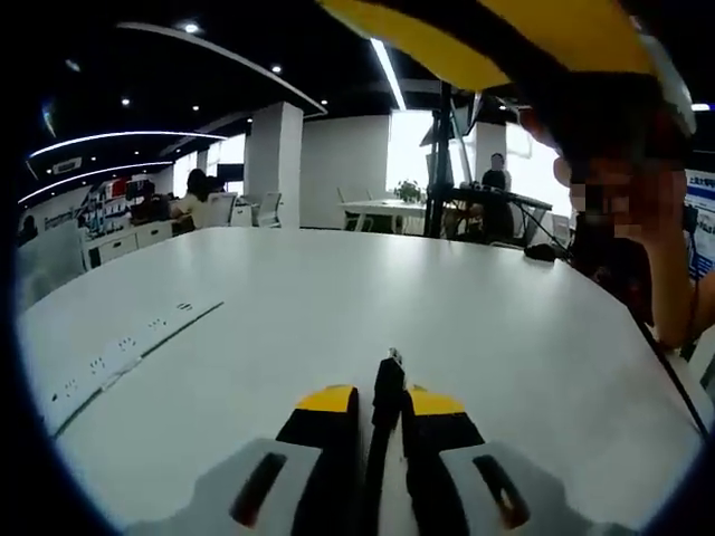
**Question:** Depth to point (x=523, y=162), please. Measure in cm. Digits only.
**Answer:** 368.8

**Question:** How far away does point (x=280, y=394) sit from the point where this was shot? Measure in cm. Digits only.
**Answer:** 12.2

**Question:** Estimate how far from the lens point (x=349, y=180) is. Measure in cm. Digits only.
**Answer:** 466.5

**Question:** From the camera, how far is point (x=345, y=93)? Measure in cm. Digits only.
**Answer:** 339.0

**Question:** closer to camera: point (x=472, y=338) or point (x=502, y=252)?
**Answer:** point (x=472, y=338)

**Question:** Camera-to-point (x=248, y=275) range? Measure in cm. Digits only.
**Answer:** 30.3

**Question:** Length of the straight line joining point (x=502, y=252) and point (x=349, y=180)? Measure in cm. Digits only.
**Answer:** 467.2

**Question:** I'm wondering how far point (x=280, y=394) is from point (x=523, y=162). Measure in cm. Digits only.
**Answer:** 523.5

